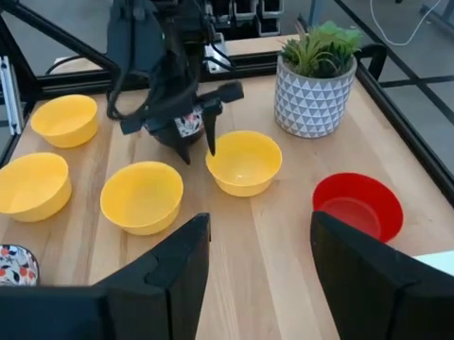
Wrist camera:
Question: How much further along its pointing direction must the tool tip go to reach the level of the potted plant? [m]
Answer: 0.414 m.

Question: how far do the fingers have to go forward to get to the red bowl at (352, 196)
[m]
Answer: Something like 0.327 m.

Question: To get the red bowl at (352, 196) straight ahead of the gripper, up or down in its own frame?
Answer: Move down.

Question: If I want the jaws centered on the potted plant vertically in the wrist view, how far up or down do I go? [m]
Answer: Offset is 0.052 m up.

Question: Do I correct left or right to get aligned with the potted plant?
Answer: I'm going with right.

